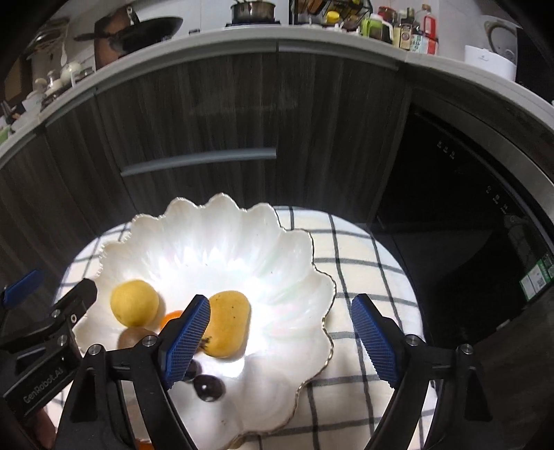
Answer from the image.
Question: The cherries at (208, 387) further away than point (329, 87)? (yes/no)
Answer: No.

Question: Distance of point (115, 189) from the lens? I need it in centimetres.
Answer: About 65.7 centimetres.

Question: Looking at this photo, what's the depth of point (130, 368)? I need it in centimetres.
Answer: About 5.3 centimetres.

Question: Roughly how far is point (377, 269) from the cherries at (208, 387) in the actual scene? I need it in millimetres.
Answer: About 256 millimetres.

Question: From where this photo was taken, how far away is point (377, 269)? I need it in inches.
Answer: About 10.9 inches.

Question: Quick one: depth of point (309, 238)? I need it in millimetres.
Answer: About 220 millimetres.

